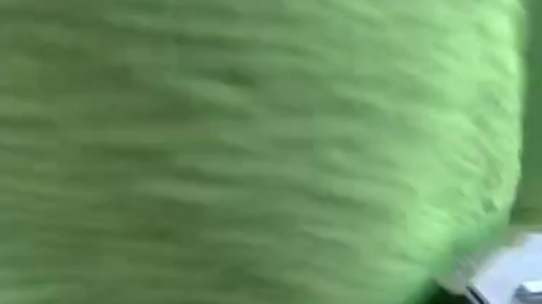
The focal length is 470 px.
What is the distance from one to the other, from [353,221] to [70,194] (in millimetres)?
39

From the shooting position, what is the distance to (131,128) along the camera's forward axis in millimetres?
64

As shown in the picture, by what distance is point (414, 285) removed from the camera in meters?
0.072

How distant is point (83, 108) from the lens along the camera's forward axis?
0.063 metres

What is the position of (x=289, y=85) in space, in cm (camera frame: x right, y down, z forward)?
(0.3, -0.9, 6.5)

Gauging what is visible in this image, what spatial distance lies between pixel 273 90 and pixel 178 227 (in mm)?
23

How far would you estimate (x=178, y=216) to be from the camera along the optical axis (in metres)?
0.064

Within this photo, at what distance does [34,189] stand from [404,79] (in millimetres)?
53

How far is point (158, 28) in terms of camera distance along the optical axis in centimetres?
6.3

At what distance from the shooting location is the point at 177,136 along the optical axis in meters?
0.064

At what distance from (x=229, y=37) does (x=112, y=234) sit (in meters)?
0.031

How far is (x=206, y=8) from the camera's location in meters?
0.063

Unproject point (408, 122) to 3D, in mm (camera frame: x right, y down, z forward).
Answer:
(20, -4, 69)

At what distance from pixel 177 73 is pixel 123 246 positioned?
0.025 meters

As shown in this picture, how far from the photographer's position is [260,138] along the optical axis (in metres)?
0.065

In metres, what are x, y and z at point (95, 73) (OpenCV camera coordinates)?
(-0.022, -0.010, 0.063)

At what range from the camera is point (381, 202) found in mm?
69
